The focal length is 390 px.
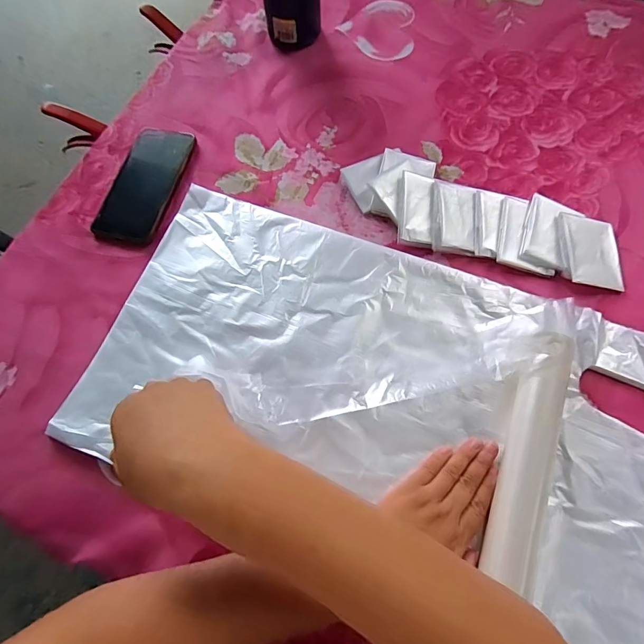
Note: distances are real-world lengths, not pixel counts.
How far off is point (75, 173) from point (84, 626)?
1.553 ft

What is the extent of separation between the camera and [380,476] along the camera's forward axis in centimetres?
35.4

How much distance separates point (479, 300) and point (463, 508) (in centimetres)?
20.3

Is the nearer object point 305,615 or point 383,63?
point 305,615

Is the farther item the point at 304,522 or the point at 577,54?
the point at 577,54

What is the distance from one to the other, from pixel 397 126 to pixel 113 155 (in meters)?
0.369

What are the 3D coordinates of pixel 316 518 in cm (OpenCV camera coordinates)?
(-0.3, 10.3, 20.6)

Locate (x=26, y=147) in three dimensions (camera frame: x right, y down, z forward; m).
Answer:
(-0.951, -0.563, 1.258)

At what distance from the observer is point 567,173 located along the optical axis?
0.471 metres

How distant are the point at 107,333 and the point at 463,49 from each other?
0.590 m

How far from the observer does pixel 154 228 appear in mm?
463

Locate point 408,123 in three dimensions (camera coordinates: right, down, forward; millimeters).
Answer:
(111, -254, 500)

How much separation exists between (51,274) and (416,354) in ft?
1.370

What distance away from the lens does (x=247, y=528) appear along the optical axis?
192mm

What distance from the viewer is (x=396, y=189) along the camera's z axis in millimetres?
445

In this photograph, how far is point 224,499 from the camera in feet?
0.638

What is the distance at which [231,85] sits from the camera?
1.765 ft

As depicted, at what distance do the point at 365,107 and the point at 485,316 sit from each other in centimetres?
31.6

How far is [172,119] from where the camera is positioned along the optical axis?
0.516 metres

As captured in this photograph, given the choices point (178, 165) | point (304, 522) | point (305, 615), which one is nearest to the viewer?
point (304, 522)

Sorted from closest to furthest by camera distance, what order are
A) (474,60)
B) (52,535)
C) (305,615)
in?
(305,615) < (52,535) < (474,60)

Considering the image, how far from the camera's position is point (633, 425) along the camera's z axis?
36.5cm
